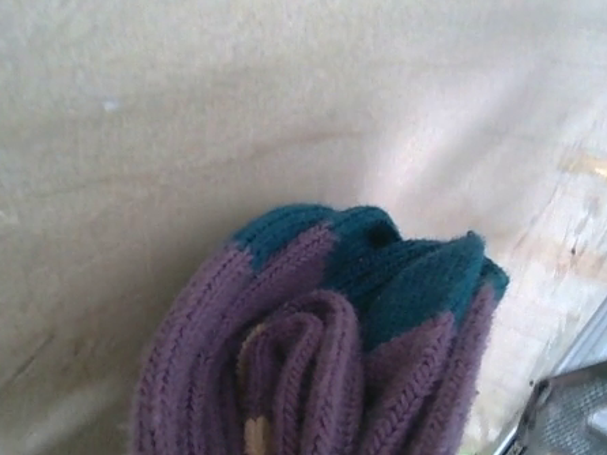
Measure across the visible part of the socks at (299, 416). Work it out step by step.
Physical size ≈ 4.2 cm
Endpoints: (135, 400), (461, 432)
Apparent size = sqrt((461 - 135)^2 + (432 - 400)^2) = 328 px
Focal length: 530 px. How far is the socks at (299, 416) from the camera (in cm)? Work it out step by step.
Depth = focal length * physical size / apparent size = 530 * 4.2 / 328 = 6.8 cm
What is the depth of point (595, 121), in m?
0.226
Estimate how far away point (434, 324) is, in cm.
7.4
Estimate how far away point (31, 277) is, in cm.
7.2
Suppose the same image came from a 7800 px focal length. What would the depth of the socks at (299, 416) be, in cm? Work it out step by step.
Depth = focal length * physical size / apparent size = 7800 * 4.2 / 328 = 99.9 cm
